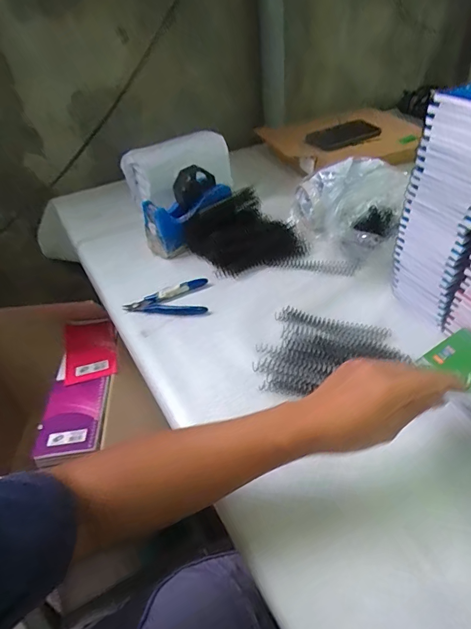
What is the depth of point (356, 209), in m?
0.62
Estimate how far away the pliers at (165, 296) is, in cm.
58.6
